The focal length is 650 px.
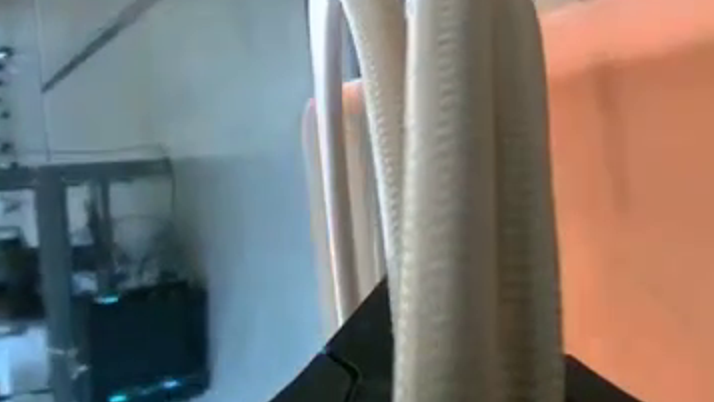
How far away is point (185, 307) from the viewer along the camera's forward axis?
2387 mm

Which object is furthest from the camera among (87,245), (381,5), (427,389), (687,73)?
(87,245)

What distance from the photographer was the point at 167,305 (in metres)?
2.351

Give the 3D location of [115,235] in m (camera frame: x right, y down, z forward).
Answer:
(-1.022, 0.143, 2.772)

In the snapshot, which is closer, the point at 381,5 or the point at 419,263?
the point at 419,263

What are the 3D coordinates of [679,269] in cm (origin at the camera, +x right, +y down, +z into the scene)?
(13.0, 2.7, 25.6)

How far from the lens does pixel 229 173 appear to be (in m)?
2.297

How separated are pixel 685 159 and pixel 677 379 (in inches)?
3.54

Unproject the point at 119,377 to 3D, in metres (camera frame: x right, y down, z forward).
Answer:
(-0.823, 0.609, 2.273)

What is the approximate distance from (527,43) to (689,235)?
0.209m

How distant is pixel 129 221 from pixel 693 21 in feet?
9.078

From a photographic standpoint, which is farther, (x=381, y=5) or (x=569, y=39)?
(x=569, y=39)

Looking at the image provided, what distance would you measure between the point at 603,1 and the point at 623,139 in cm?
7.9

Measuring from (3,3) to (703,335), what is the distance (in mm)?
4290

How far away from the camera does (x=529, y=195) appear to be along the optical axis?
69mm

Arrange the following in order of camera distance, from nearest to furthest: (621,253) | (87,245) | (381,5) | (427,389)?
(427,389) → (381,5) → (621,253) → (87,245)

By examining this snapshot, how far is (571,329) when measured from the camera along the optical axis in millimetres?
302

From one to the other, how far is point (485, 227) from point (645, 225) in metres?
0.228

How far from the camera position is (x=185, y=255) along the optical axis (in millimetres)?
2646

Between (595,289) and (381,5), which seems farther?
(595,289)

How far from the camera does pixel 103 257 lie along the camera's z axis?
277.6cm

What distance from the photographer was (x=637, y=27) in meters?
0.226

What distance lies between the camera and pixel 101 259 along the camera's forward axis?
109.07 inches
